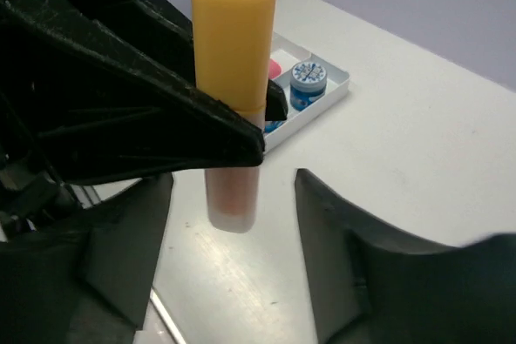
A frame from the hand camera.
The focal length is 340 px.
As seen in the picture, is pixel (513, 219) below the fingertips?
Yes.
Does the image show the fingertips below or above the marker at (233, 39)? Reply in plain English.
The fingertips appear below the marker at (233, 39) in the image.
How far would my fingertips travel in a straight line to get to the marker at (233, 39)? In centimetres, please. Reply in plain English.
Distance from the claw tips to the marker at (233, 39) is estimated at 6.8 centimetres.
